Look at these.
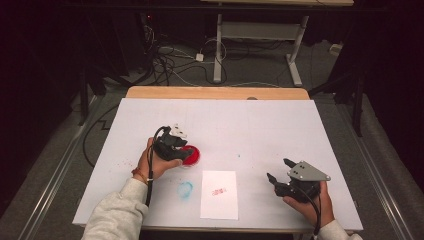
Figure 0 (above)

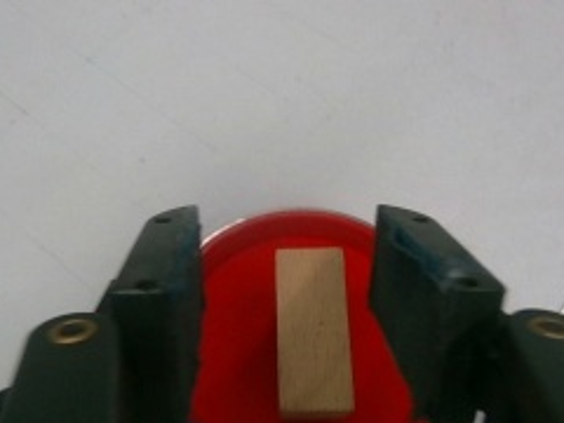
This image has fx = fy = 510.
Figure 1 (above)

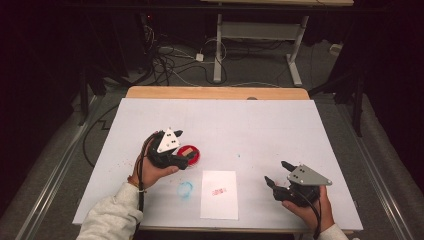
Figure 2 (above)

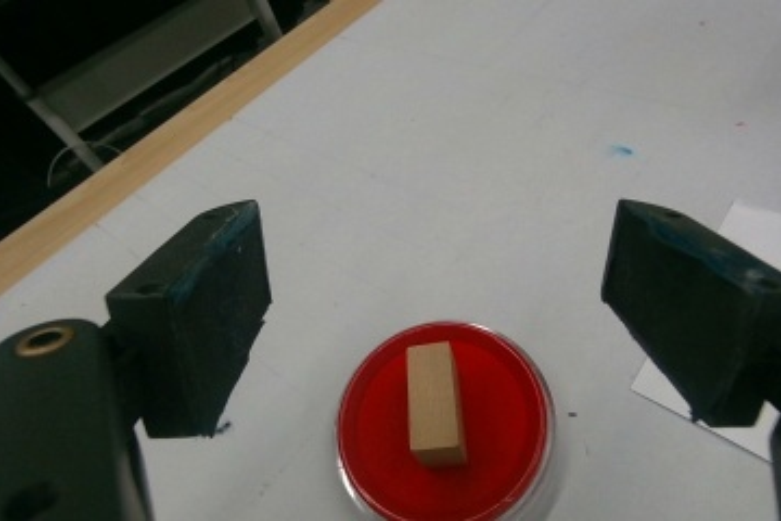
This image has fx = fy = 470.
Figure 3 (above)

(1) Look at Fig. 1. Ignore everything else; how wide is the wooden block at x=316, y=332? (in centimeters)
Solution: In reality, the wooden block at x=316, y=332 is 1.4 centimeters wide.
